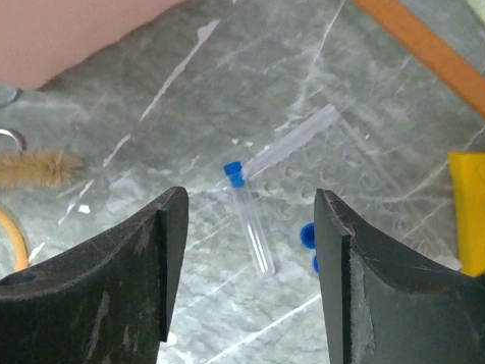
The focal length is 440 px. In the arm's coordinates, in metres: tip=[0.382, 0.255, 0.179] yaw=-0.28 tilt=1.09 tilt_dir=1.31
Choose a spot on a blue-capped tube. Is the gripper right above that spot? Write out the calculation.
Blue-capped tube: pixel (253, 232)
Going straight down, the gripper lands at: (269, 222)
Offset right in the picture ≈ -0.012 m
Offset up in the picture ≈ -0.006 m
Picture right, in the arm's axes = (cos(yaw), sin(yaw)) = (cos(-0.28), sin(-0.28)) = (0.961, -0.276)
Picture up, in the arm's axes = (-sin(yaw), cos(yaw)) = (0.276, 0.961)
Move = offset right × picture right + offset up × picture up = -0.012 × (0.961, -0.276) + (-0.006) × (0.276, 0.961) = (-0.013, -0.002) m
New position = tip + move = (0.382, 0.255) + (-0.013, -0.002) = (0.369, 0.253) m
Length of the move = √((-0.013)² + (-0.002)²) = 0.013 m
Lined up (within 0.02 m)? 0.013 < 0.02, so yes
